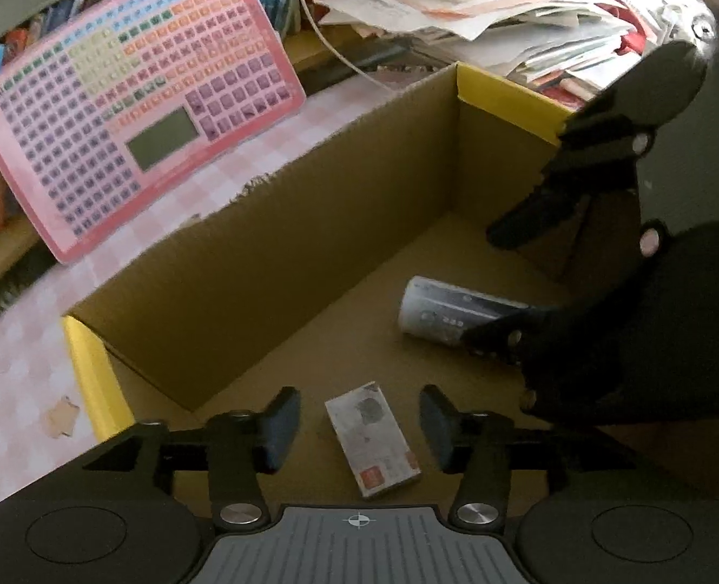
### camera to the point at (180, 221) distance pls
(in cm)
That's 33.2 cm.

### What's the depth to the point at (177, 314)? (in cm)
Around 17.3 cm.

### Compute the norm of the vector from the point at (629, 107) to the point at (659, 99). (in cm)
Straight line: 1.3 cm.

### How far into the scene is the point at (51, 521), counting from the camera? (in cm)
The depth is 4.6 cm.

